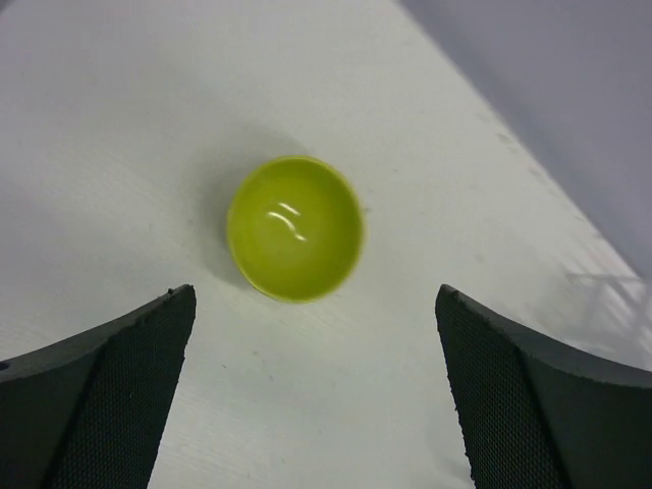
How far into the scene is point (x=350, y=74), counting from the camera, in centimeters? 39.1 cm
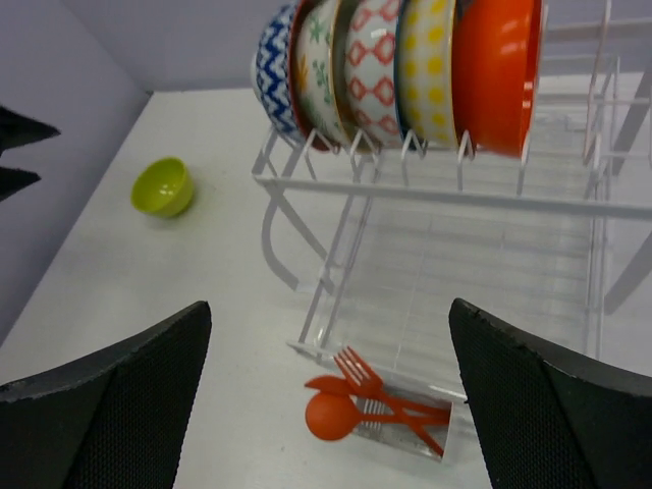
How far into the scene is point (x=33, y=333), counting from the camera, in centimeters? 68.8 cm
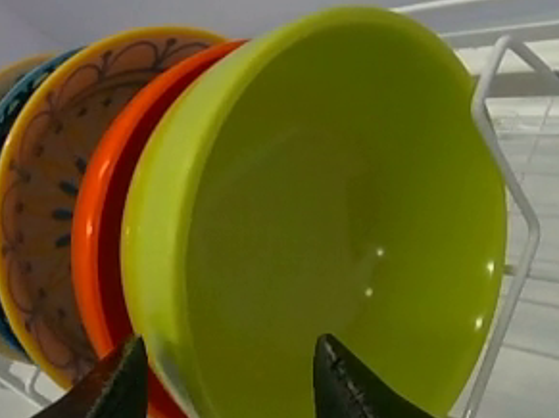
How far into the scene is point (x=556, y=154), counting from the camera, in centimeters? 50.1 cm
